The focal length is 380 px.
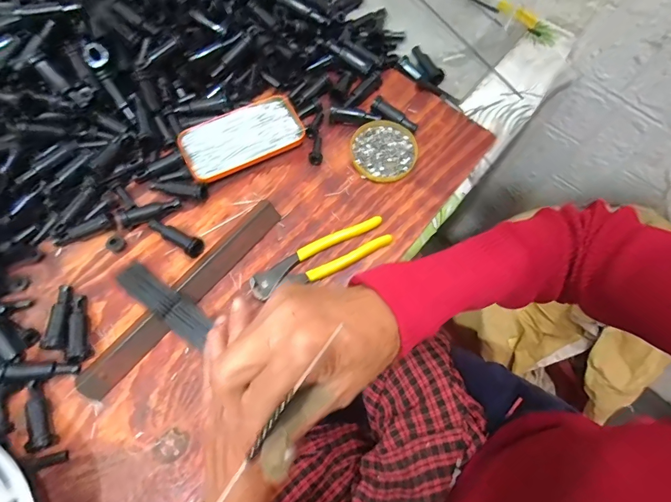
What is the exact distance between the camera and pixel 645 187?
0.667m

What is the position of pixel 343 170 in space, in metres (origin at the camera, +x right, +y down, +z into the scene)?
(0.009, -0.100, 0.474)

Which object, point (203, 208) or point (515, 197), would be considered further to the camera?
point (515, 197)

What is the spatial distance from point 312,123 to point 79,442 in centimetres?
42.4

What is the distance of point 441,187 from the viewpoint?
0.481 m

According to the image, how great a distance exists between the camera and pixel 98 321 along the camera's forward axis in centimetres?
41.0

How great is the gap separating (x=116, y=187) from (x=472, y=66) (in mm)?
503

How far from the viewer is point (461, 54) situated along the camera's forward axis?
0.558 metres

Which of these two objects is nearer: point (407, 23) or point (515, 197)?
point (407, 23)

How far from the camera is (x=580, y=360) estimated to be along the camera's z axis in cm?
72.5

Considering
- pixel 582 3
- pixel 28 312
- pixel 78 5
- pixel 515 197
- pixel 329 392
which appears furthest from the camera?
pixel 515 197

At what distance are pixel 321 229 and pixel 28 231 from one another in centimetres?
32.1

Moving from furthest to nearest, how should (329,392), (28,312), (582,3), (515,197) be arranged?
(515,197), (582,3), (28,312), (329,392)

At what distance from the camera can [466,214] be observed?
103.5 centimetres

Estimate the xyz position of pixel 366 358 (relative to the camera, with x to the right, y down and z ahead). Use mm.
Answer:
(19, 65, 229)

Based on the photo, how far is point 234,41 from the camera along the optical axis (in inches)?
18.73

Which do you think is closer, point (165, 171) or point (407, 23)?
point (165, 171)

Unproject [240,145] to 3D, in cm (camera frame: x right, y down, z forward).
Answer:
(-12.0, -13.3, 47.9)

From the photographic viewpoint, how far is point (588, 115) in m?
0.641

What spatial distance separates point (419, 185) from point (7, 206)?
47.1 centimetres

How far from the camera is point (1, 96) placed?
1.362ft

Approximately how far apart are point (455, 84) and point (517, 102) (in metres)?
0.095

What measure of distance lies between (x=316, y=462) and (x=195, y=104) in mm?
525
